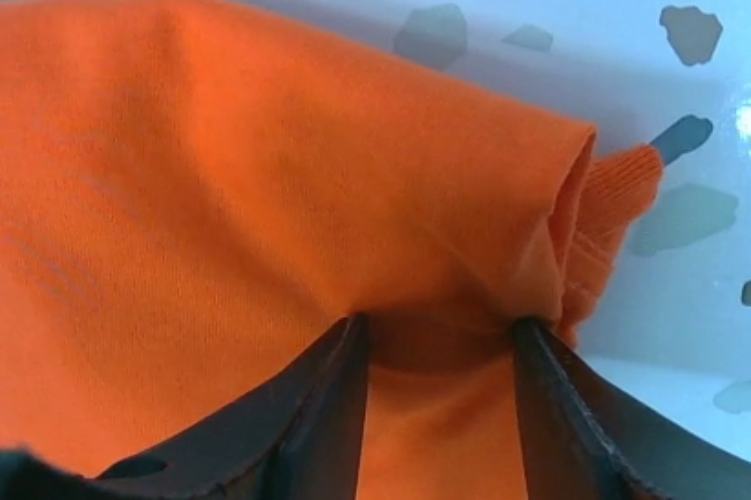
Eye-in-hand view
* **the orange cloth near <121, 199> distance from viewpoint:** 142 mm.
* **the orange cloth near <121, 199> lateral side:** Left.
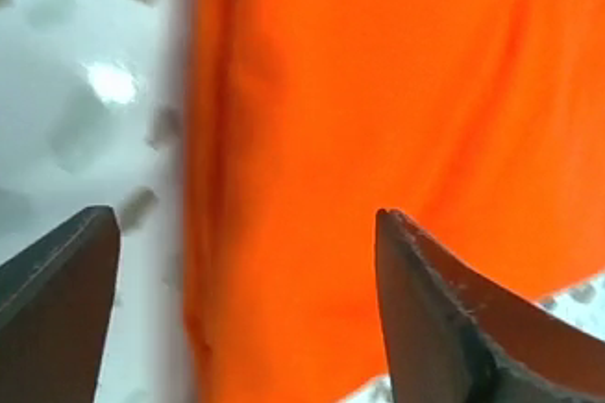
* **the orange cloth near <417, 8> distance from viewpoint:** 203 mm.
* **the orange cloth near <417, 8> lateral side:** Right.
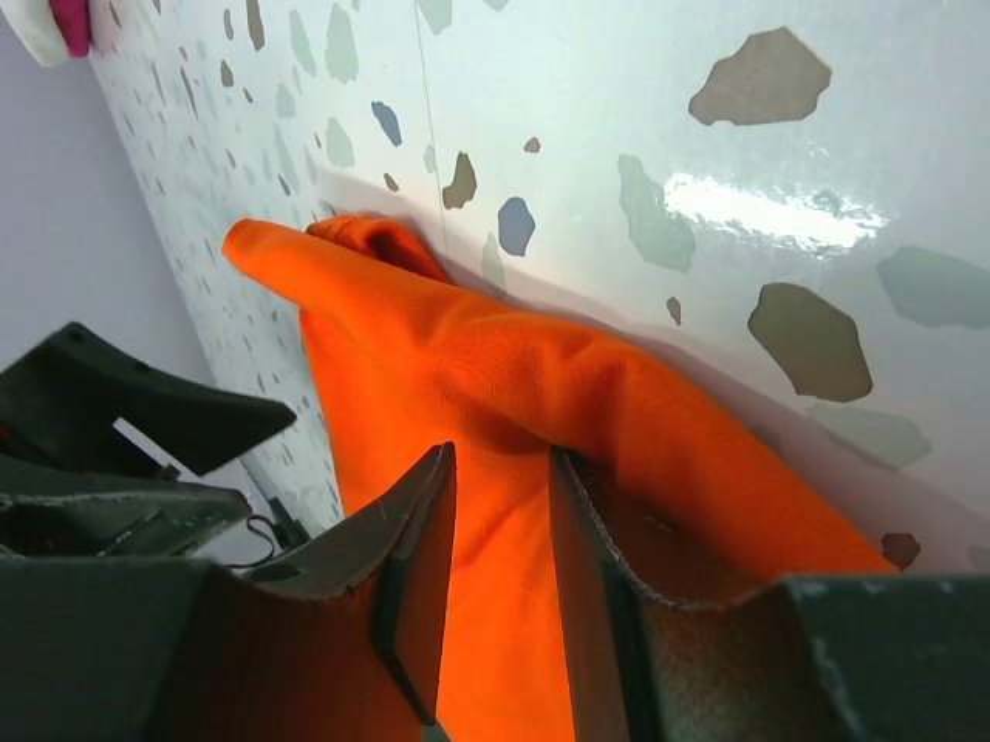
* **the orange cloth near <421, 362> distance from viewpoint:** 142 mm.
* **the orange cloth near <421, 362> lateral side:** Left.
